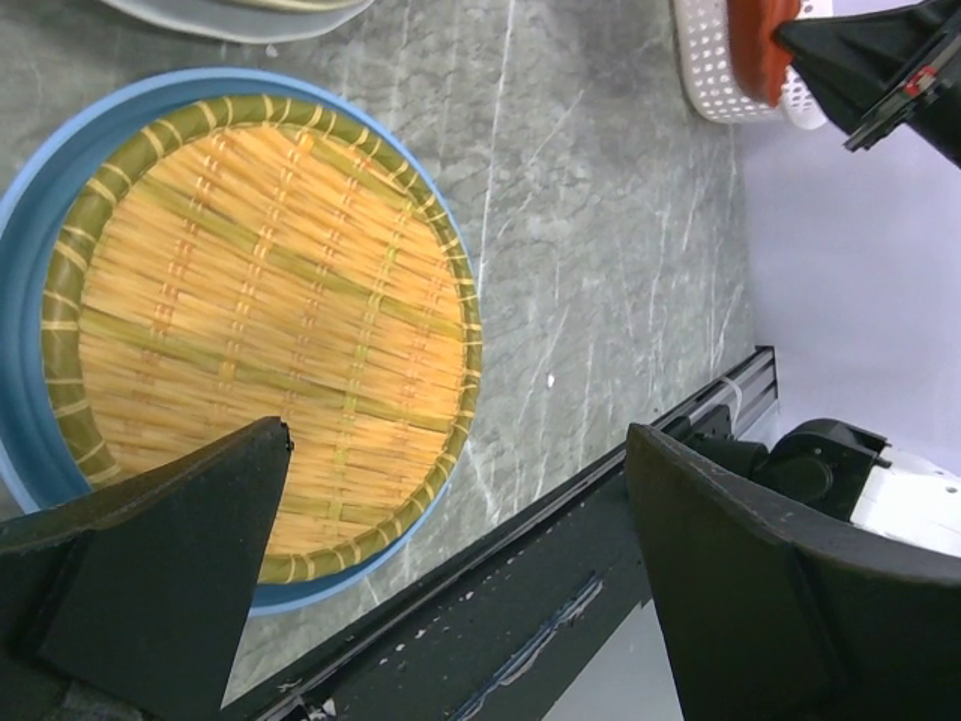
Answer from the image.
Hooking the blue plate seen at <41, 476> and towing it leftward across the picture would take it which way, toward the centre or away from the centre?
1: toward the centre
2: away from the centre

2: away from the centre

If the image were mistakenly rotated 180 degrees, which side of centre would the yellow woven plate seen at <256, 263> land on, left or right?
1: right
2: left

1: right

